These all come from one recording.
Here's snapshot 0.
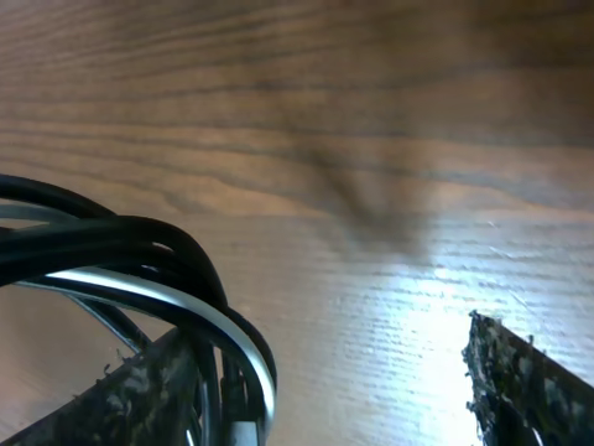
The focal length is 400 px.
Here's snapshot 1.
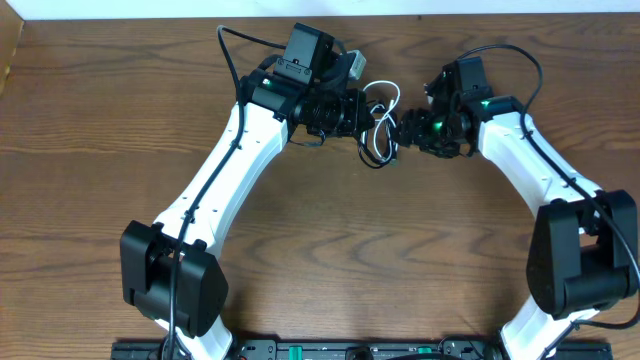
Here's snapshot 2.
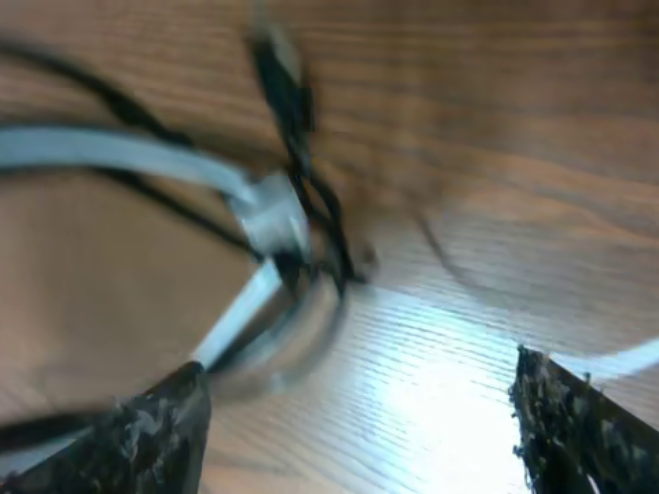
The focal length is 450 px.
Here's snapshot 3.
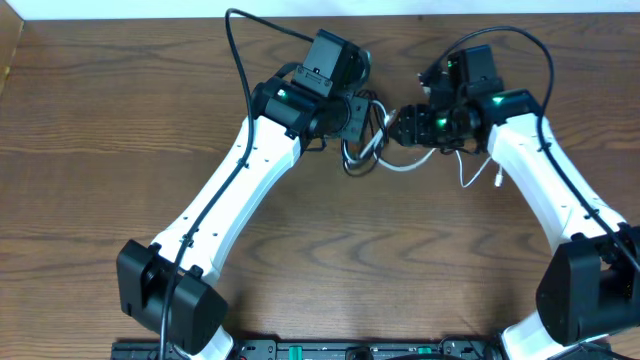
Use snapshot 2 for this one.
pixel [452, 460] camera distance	9.2 inches
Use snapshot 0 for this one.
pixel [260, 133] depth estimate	7.4 inches
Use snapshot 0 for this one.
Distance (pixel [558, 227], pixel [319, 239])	3.8 inches
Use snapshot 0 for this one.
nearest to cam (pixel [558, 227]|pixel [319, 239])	pixel [558, 227]
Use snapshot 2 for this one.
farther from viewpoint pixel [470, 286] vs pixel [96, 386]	pixel [96, 386]
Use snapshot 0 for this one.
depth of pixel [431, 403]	6.9 inches
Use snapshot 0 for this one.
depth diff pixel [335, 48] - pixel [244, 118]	-1.3 inches
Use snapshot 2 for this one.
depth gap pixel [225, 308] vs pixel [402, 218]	2.8 inches
